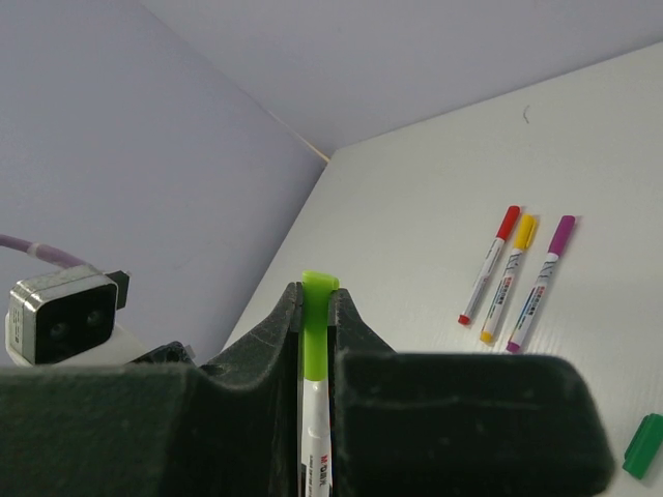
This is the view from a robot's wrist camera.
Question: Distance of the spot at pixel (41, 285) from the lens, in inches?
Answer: Depth: 7.7 in.

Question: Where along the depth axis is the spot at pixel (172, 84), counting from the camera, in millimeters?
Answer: Its depth is about 782 mm.

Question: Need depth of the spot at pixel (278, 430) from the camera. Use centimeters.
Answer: Maybe 7.8 cm.

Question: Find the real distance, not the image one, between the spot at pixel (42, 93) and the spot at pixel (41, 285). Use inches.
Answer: The distance is about 25.3 in.

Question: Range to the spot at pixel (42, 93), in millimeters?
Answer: Around 666 mm.

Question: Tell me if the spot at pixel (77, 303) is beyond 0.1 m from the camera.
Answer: yes

